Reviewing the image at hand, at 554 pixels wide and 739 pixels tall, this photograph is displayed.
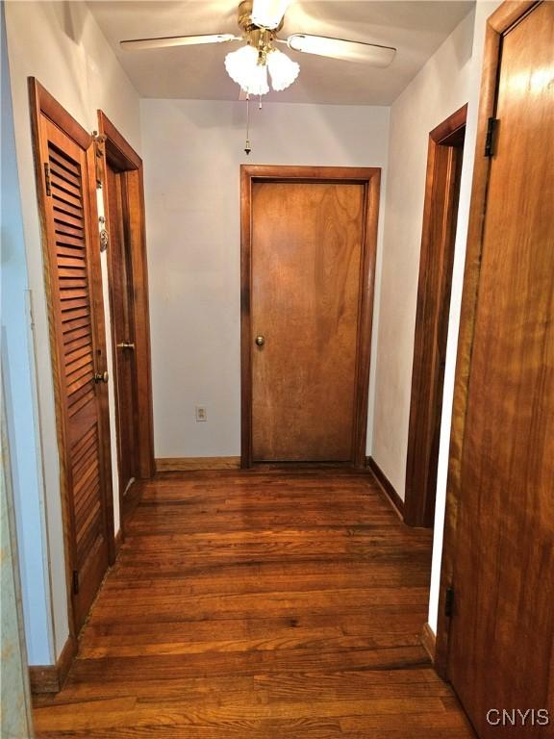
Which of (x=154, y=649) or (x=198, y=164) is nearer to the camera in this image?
(x=154, y=649)

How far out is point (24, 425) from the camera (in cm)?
128

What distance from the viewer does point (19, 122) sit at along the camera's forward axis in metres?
1.20

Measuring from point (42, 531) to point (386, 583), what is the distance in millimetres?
1459

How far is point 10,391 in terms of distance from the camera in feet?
4.11

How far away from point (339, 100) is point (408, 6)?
3.19 feet

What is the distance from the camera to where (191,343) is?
2959 millimetres

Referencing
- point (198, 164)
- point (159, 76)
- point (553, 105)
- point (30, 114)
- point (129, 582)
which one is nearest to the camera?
point (553, 105)

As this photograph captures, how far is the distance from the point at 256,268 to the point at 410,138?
1.20 metres

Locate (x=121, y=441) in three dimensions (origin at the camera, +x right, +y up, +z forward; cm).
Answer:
(-98, -45, 272)

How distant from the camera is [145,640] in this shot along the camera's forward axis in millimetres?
1656

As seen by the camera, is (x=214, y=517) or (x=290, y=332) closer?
(x=214, y=517)

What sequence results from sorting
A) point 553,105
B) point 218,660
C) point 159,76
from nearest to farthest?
point 553,105 → point 218,660 → point 159,76

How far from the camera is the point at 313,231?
2916 mm

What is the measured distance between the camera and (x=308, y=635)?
1.67m

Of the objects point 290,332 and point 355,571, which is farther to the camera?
point 290,332

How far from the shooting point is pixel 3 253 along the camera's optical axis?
1206 mm

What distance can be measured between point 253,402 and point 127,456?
918 millimetres

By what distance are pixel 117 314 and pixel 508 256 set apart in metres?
2.15

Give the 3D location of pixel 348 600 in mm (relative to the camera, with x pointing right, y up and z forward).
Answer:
(308, -994, 1863)

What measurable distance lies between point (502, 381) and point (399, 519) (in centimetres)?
159

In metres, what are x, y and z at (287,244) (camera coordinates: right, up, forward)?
(0.07, 0.84, 2.93)

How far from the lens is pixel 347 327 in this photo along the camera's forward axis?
10.0 feet
